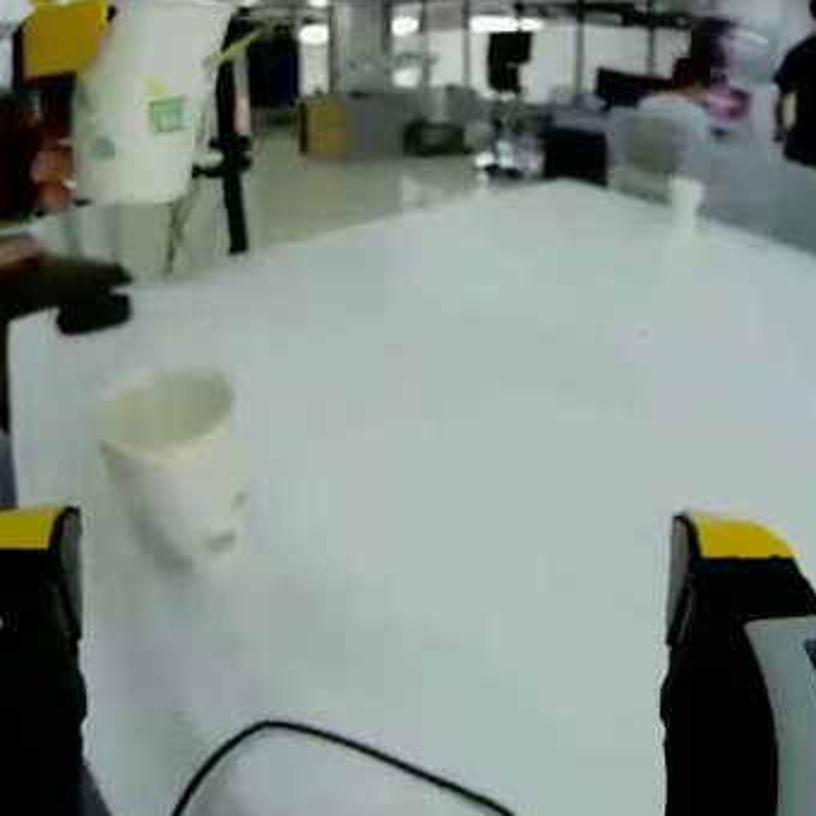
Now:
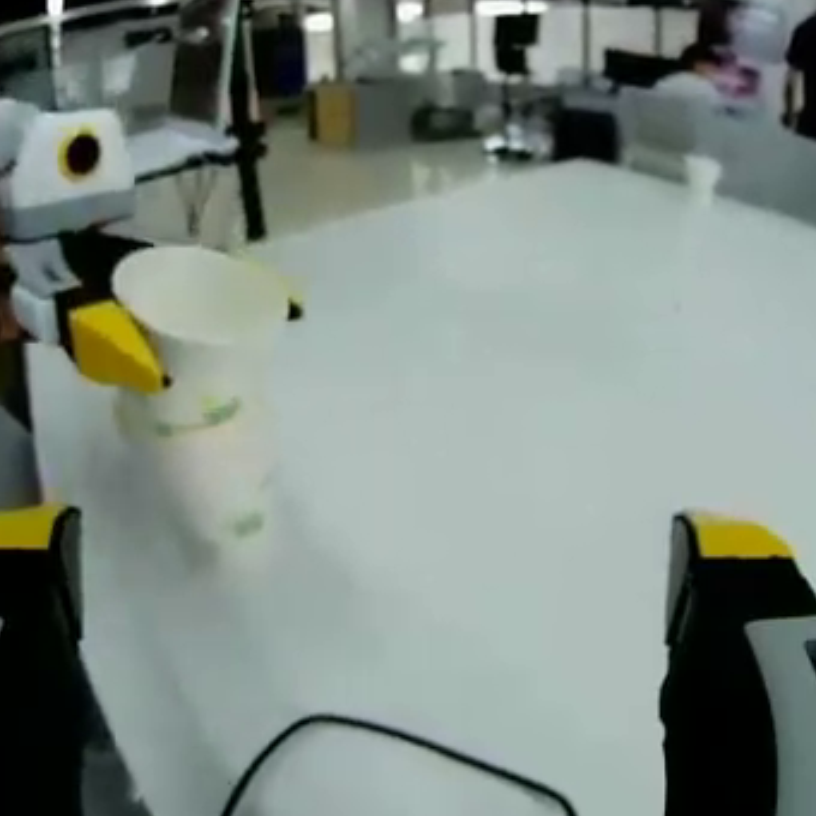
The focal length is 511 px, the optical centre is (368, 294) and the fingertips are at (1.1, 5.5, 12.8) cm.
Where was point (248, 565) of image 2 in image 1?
[223, 579]
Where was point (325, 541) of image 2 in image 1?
[307, 551]
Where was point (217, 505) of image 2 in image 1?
[191, 519]
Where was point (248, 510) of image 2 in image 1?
[221, 525]
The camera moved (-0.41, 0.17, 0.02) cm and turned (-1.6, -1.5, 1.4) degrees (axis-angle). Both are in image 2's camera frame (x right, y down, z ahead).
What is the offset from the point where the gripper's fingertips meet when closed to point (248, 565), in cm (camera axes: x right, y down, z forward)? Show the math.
In image 1: (223, 579)
Lens distortion: too large to triangulate
Estimated depth ≈ 25.5 cm
Right of the camera ≈ -6.8 cm
Down from the camera ≈ 15.4 cm
Offset = (right, down, depth) - fingertips = (-6.8, 15.4, 25.5) - (1.1, 5.5, 12.8) = (-7.9, 9.9, 12.7) cm
Is that point where the fingertips would close? no
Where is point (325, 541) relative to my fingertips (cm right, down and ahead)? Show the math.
In image 1: (307, 551)
Lens distortion: too large to triangulate
Estimated depth ≈ 27.2 cm
Right of the camera ≈ -2.5 cm
Down from the camera ≈ 14.4 cm
Offset = (right, down, depth) - fingertips = (-2.5, 14.4, 27.2) - (1.1, 5.5, 12.8) = (-3.6, 8.9, 14.4) cm
Is that point where the fingertips would close? no
